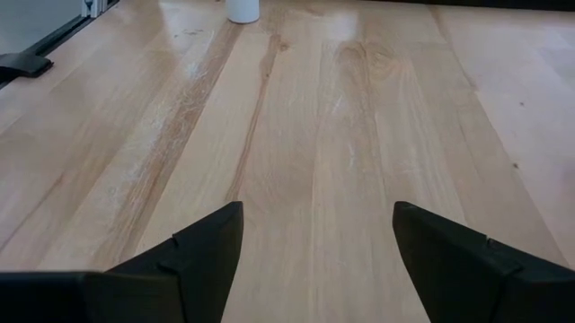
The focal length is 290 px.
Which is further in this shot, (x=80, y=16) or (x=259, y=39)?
(x=80, y=16)

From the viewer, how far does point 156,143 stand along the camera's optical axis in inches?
8.34

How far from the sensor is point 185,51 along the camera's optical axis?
30.4 centimetres

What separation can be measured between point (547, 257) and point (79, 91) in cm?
36.0

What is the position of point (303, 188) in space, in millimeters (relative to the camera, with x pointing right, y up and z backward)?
(9, -16, -187)

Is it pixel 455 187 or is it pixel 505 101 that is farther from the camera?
pixel 505 101

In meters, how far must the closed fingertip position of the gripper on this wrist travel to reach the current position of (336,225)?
0.065

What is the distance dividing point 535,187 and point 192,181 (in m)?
0.227

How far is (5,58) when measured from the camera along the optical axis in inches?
10.73

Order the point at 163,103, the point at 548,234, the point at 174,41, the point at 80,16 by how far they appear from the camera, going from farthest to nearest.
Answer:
the point at 80,16 → the point at 174,41 → the point at 163,103 → the point at 548,234

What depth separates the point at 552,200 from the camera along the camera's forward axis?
0.602ft

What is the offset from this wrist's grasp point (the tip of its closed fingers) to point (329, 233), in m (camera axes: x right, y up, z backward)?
(0.013, -0.022, -0.056)

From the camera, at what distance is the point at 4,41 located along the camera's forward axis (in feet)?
1.002

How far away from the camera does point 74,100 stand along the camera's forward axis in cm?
24.5

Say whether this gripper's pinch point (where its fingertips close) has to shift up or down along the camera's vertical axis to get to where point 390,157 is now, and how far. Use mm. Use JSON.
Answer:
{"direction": "up", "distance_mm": 23}

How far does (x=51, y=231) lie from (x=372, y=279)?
180 mm

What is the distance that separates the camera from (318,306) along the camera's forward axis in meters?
0.140

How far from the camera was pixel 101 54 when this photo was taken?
29.9 centimetres

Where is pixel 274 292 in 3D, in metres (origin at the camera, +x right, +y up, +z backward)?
(-0.007, -0.064, -0.143)

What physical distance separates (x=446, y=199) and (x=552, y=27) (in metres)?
0.345

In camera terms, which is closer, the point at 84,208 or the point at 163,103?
the point at 84,208

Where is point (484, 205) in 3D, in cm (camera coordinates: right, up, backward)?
(12.3, -2.7, -18.0)

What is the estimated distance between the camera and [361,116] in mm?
237

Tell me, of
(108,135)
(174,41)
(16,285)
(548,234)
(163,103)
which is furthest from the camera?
(174,41)

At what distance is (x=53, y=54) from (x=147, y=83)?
12.6cm

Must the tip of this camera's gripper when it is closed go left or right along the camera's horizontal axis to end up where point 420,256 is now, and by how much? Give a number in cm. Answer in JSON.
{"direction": "right", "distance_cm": 2.9}

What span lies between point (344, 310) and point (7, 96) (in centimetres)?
31.7
